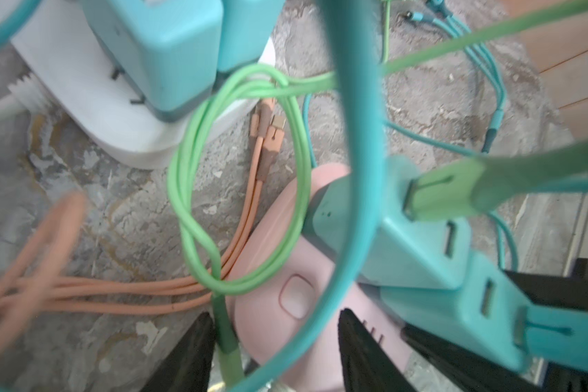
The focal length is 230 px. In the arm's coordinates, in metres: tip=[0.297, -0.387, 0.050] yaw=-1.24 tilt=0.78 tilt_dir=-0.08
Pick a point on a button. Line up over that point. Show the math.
Button: pixel (297, 297)
Spot straight below the gripper: (269, 320)
Error right in the image ≈ 0.012 m
Error up in the image ≈ 0.007 m
Image right, in the arm's axes = (cos(yaw), sin(yaw)) = (cos(-1.24), sin(-1.24)) = (0.325, -0.946)
Image up, in the arm's axes = (-sin(yaw), cos(yaw)) = (0.946, 0.325)
Move = error right × image right + error up × image up = 0.012 × (0.325, -0.946) + 0.007 × (0.946, 0.325) = (0.011, -0.009) m
New position = tip + move = (0.297, -0.387) + (0.011, -0.009) = (0.308, -0.396) m
Length of the move = √(0.011² + (-0.009)²) = 0.014 m
Lined up to begin with (within 0.02 m)? 0.014 < 0.02, so yes
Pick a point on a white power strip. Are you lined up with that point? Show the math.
White power strip: pixel (93, 95)
Spot straight below the gripper: (269, 320)
Error right in the image ≈ -0.073 m
Error up in the image ≈ 0.081 m
Image right, in the arm's axes = (cos(yaw), sin(yaw)) = (cos(-1.24), sin(-1.24)) = (0.325, -0.946)
Image up, in the arm's axes = (-sin(yaw), cos(yaw)) = (0.946, 0.325)
Move = error right × image right + error up × image up = -0.073 × (0.325, -0.946) + 0.081 × (0.946, 0.325) = (0.053, 0.095) m
New position = tip + move = (0.297, -0.387) + (0.053, 0.095) = (0.350, -0.292) m
Length of the move = √(0.053² + 0.095²) = 0.109 m
Lined up (within 0.02 m)? 0.109 ≥ 0.02, so no
